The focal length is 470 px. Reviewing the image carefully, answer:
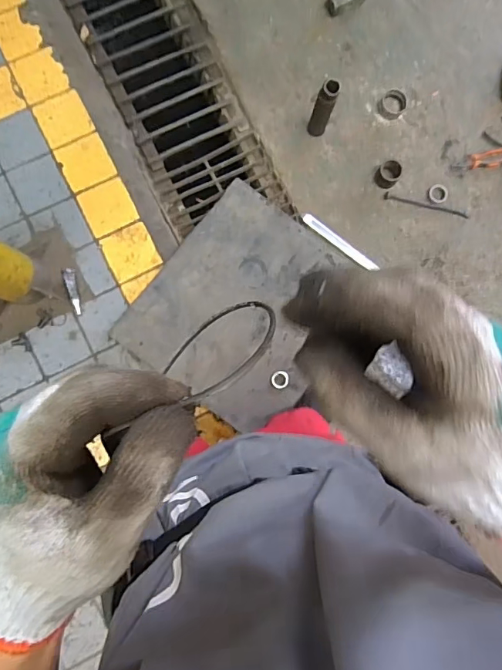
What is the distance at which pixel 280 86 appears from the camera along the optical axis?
1479 millimetres

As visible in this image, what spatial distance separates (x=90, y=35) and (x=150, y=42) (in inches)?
7.46

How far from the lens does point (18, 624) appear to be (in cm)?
22.9

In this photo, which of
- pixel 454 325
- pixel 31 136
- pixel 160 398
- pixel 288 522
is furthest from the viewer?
pixel 31 136

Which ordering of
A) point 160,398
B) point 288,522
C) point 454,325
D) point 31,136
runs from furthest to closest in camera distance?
point 31,136 → point 288,522 → point 160,398 → point 454,325

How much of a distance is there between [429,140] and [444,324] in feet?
4.931

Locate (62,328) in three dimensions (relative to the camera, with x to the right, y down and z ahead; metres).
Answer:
(-0.553, -0.019, 1.396)

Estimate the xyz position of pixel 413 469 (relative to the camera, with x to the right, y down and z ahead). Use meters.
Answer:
(0.073, 0.060, 0.212)

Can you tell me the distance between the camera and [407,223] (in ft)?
4.836

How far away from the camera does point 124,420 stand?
0.682ft

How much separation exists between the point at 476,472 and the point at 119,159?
4.664 ft

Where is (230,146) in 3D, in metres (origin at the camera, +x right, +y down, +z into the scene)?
(-0.067, -0.610, 1.519)

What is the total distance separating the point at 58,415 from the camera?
0.198 m

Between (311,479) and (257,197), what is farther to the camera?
(257,197)

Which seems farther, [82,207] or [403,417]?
[82,207]

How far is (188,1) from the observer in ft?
4.761

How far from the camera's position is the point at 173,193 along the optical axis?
4.887 ft

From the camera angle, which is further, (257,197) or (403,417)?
(257,197)

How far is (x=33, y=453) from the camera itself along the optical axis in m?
0.200

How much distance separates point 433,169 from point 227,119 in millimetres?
674

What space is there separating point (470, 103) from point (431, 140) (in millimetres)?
177

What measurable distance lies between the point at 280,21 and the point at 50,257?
101.7 centimetres

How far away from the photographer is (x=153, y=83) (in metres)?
1.528
